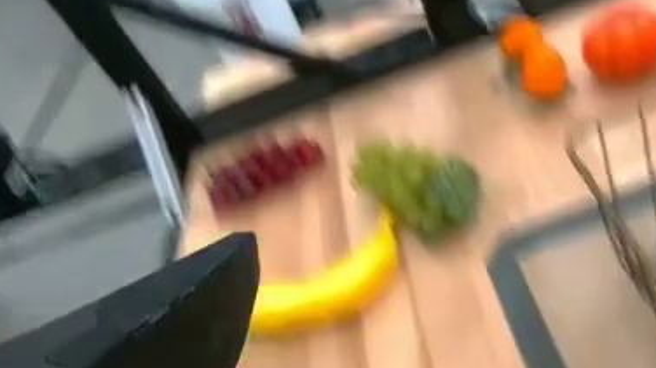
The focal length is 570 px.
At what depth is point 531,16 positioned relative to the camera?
63.4cm

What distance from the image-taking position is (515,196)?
478 mm

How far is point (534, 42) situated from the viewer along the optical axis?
54.6cm

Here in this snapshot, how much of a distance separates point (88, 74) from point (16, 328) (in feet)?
5.311

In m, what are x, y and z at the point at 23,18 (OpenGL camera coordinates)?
(-2.152, 1.193, -4.281)

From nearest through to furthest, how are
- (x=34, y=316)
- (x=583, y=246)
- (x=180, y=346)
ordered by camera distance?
(x=180, y=346) → (x=583, y=246) → (x=34, y=316)

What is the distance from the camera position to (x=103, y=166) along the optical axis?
2.485 ft

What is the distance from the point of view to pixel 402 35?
695 mm

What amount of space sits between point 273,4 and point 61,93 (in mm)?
1479

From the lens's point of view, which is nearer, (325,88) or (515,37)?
(515,37)

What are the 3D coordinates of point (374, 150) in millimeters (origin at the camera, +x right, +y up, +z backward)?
(43, 30, -511)

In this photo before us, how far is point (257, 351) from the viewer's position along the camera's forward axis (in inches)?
18.97

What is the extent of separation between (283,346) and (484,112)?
0.299 m

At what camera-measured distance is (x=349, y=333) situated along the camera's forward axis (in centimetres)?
45.5

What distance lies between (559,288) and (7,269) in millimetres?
2351

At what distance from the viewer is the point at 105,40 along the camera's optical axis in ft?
2.020

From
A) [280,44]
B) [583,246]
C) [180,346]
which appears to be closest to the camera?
[180,346]

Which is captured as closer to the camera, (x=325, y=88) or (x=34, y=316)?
(x=325, y=88)

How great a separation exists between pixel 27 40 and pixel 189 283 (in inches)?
173.95

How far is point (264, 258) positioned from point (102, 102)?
2616mm

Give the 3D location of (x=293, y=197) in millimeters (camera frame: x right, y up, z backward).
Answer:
(-33, -14, -596)

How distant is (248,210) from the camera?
0.613 metres

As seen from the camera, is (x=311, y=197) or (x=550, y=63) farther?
(x=311, y=197)
